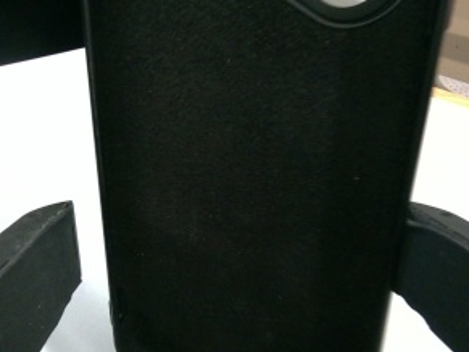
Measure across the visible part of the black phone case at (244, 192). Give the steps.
Physical size ≈ 6.9 cm
Opposite edges: (102, 192), (408, 192)
Size in pixels = 408 − 102 = 306 px
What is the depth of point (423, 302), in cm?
8.0
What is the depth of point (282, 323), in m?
0.09
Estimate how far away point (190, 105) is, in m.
0.07
